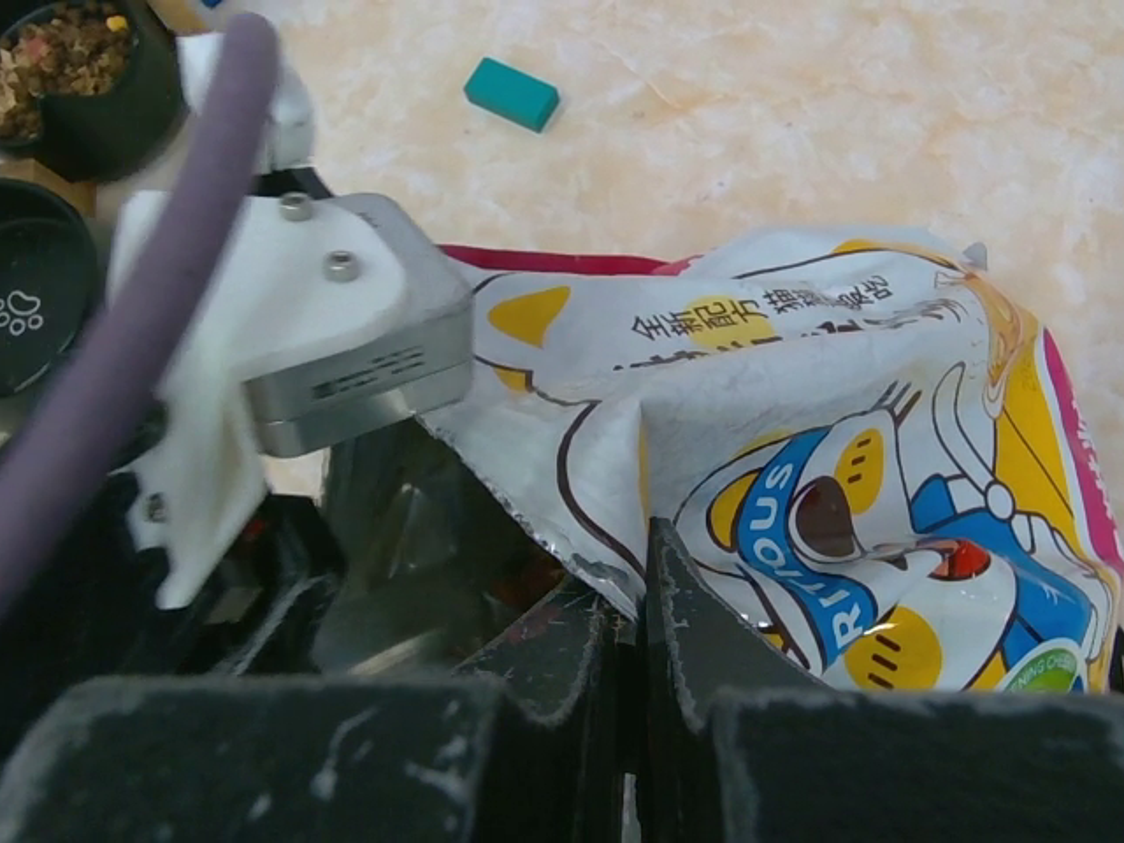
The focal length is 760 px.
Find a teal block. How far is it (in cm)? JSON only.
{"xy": [506, 92], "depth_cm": 43.7}
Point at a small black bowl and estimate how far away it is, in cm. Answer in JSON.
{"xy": [108, 130], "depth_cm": 41.5}
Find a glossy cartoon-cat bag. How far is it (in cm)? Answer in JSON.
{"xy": [826, 448], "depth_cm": 19.9}
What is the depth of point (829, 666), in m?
0.18
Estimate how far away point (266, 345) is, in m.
0.12
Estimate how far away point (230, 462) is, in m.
0.12
